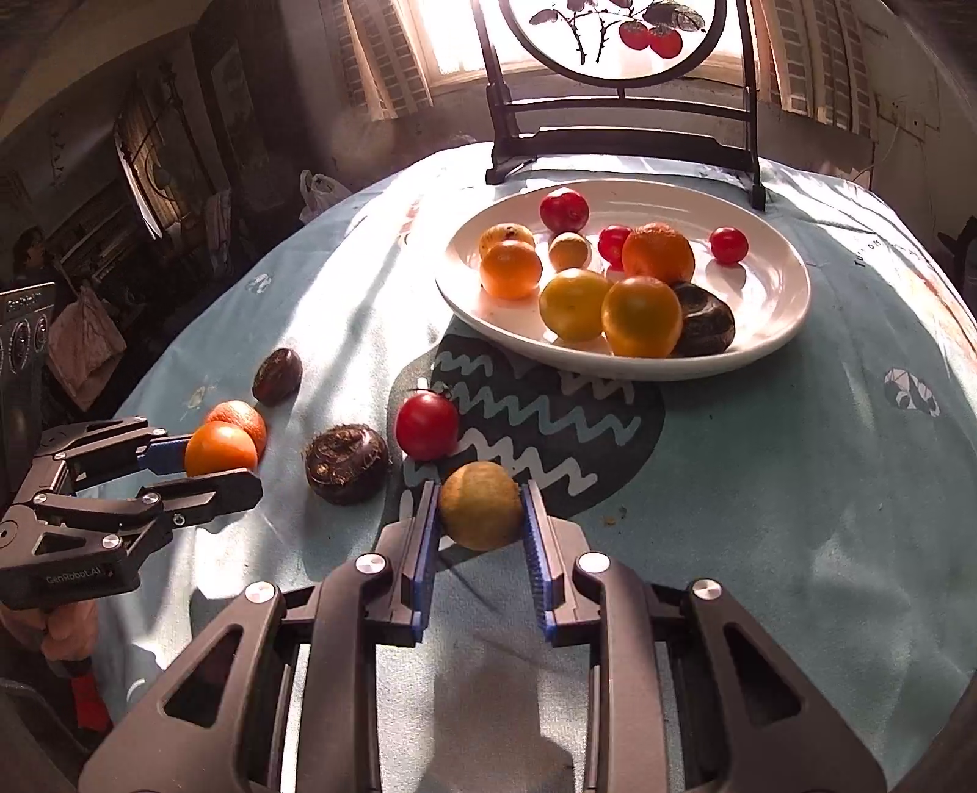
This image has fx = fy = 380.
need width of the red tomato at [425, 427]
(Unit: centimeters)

About 2.9 centimeters

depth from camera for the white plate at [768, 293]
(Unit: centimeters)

About 18.5 centimeters

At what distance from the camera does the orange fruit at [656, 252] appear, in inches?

About 7.2 inches

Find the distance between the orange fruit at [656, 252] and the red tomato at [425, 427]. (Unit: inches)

About 6.1 inches

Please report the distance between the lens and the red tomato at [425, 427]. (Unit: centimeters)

About 16.5 centimeters

